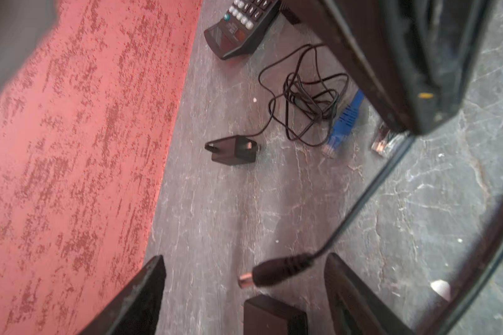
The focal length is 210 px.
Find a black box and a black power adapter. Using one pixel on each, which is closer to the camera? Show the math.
Black box: pixel (270, 318), depth ≈ 16.8 cm
Black power adapter: pixel (234, 149), depth ≈ 24.6 cm
Compare the depths: 16.8 < 24.6
Closer: black box
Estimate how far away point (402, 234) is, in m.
0.140
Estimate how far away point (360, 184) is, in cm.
16.7
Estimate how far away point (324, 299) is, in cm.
16.7
